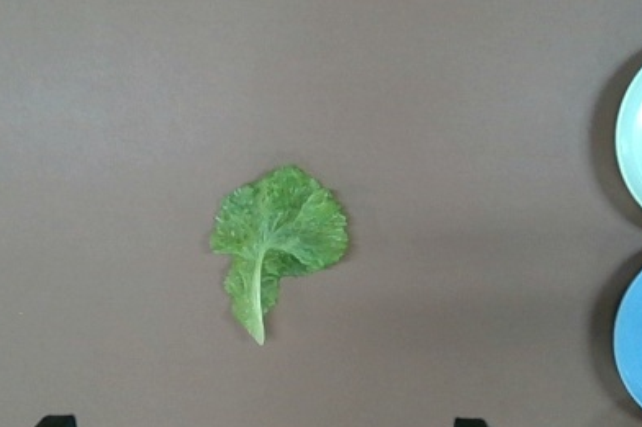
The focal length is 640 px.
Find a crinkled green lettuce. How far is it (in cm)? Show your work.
Position in the image: (284, 223)
Endpoints: (226, 289), (322, 186)
Apparent span = √((322 − 226)² + (289 − 186)²) = 141 px
Physical span ≈ 14.1 cm
Depth = focal length × physical span / apparent span = 640 × 14.1 / 141 = 64.0 cm
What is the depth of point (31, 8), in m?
0.611
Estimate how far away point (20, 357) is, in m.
0.640
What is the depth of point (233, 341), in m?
0.643
